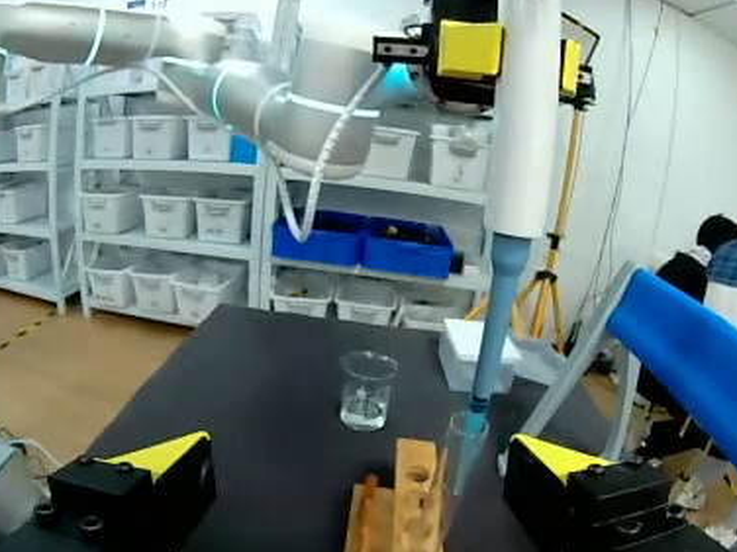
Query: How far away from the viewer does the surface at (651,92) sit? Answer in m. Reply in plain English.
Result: Relative to the camera, the surface at (651,92) sits at a depth of 2.08 m.
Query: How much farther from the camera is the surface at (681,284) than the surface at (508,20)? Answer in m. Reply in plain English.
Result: Measured from the camera, the surface at (681,284) sits behind the surface at (508,20) by 1.16 m.
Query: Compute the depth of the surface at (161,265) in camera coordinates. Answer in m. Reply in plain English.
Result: From the lens, the surface at (161,265) is about 2.22 m away.
